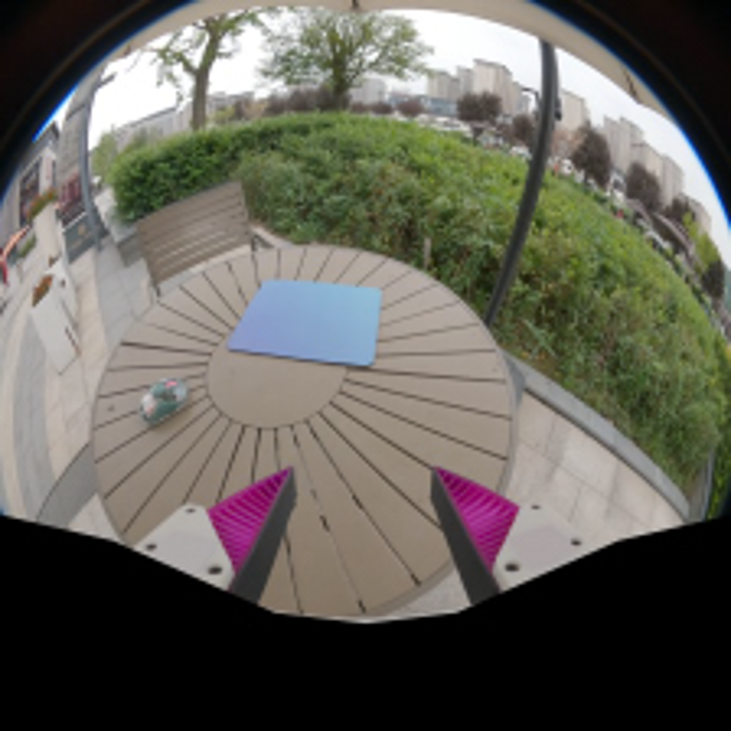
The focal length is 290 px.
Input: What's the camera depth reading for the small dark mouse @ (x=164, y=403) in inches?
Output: Approximately 14.1 in.
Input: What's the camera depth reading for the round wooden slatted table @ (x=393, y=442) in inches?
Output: Approximately 14.9 in.
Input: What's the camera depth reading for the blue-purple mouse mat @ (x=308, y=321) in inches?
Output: Approximately 20.3 in.
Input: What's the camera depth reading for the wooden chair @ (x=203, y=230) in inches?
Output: Approximately 36.1 in.
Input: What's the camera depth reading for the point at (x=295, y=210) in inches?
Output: Approximately 85.7 in.
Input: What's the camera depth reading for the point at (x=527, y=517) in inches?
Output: Approximately 3.4 in.
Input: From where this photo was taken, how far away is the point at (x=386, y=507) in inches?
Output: Looks like 12.6 in.
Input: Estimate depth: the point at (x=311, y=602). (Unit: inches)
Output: 9.2 in from the camera.
